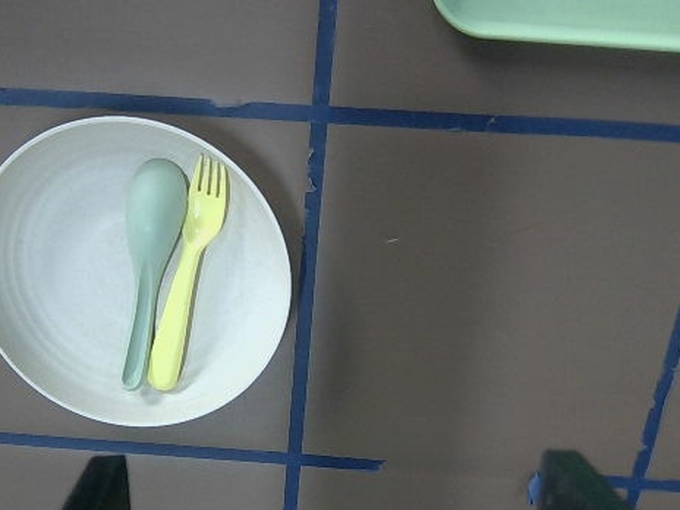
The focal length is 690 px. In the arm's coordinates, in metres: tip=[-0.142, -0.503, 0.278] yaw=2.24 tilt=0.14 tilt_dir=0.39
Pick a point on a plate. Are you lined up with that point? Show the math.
Plate: pixel (52, 276)
Going straight down, the gripper lands at: (327, 215)
Gap right in the picture: about -0.177 m
Gap up in the picture: about -0.037 m
Picture right, in the arm's axes = (cos(yaw), sin(yaw)) = (cos(2.24), sin(2.24)) = (-0.620, 0.784)
Picture up, in the arm's axes = (-sin(yaw), cos(yaw)) = (-0.784, -0.620)
Move = gap right * picture right + gap up * picture up = -0.177 * (-0.620, 0.784) + (-0.037) * (-0.784, -0.620) = (0.139, -0.116) m
Target = tip + move = (-0.142, -0.503) + (0.139, -0.116) = (-0.003, -0.619) m
Length of the move = sqrt(0.139^2 + (-0.116)^2) = 0.181 m
Lined up (within 0.02 m)? 0.181 >= 0.02, so no
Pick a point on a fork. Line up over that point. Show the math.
Fork: pixel (207, 201)
Going straight down, the gripper lands at: (327, 215)
Gap right in the picture: about -0.072 m
Gap up in the picture: about 0.012 m
Picture right, in the arm's axes = (cos(yaw), sin(yaw)) = (cos(2.24), sin(2.24)) = (-0.620, 0.784)
Picture up, in the arm's axes = (-sin(yaw), cos(yaw)) = (-0.784, -0.620)
Move = gap right * picture right + gap up * picture up = -0.072 * (-0.620, 0.784) + 0.012 * (-0.784, -0.620) = (0.035, -0.064) m
Target = tip + move = (-0.142, -0.503) + (0.035, -0.064) = (-0.107, -0.567) m
Length of the move = sqrt(0.035^2 + (-0.064)^2) = 0.073 m
Lined up before moving (within 0.02 m)? 0.073 >= 0.02, so no
